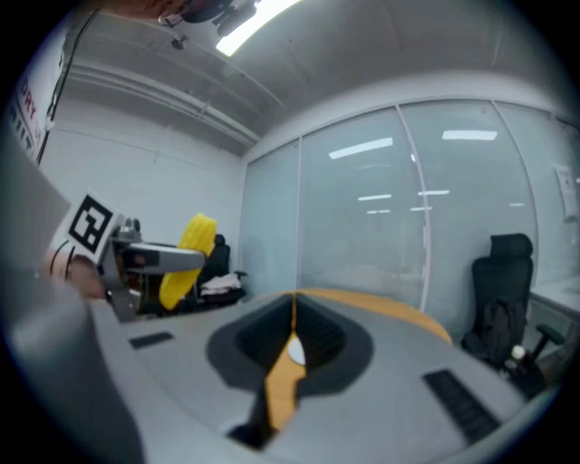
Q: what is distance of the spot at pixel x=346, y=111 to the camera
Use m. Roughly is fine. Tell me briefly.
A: I'd estimate 1.12 m.
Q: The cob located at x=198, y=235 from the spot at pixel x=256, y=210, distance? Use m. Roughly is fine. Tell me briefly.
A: About 1.69 m, straight-line.
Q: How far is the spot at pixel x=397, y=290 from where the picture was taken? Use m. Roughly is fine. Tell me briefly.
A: Somewhere near 0.78 m.
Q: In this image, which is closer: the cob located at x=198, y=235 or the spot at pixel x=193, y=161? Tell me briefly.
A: The nearer one is the cob located at x=198, y=235.
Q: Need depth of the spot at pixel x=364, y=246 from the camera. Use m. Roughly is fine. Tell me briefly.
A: It's 0.96 m away.
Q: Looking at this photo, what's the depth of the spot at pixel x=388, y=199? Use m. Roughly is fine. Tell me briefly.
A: 0.88 m, roughly.
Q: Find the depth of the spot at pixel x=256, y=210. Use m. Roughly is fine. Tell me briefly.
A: Estimated at 1.80 m.
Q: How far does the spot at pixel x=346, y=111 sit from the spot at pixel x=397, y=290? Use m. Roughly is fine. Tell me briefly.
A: Around 1.72 m, point to point.
